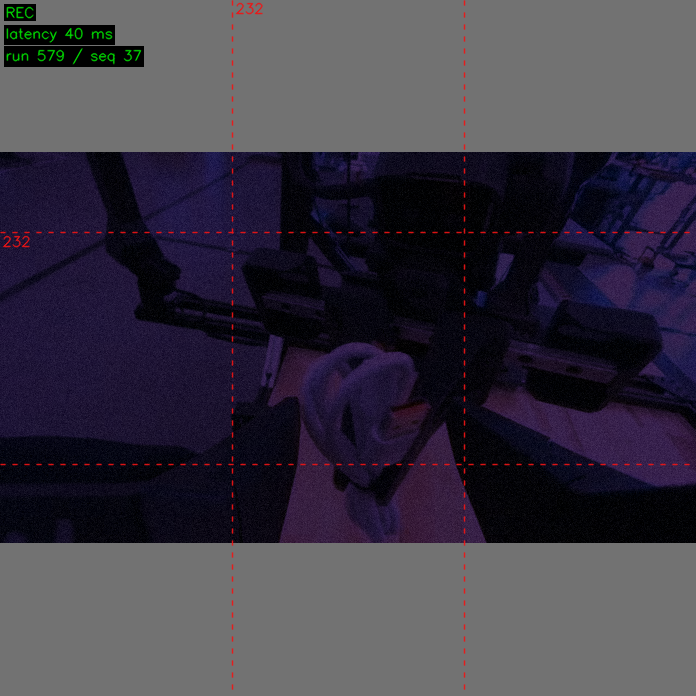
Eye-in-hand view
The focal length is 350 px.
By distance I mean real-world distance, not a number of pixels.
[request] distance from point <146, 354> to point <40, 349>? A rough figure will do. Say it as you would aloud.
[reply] forty-six centimetres
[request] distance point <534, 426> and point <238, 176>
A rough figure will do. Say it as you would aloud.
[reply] four hundred twenty-two centimetres
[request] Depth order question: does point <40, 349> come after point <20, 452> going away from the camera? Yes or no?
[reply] yes
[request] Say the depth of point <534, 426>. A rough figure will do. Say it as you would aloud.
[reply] fifty-seven centimetres
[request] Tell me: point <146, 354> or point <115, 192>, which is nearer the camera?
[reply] point <115, 192>
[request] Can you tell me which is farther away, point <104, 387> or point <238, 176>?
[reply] point <238, 176>
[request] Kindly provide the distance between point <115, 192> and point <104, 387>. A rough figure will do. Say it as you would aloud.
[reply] one hundred twenty centimetres
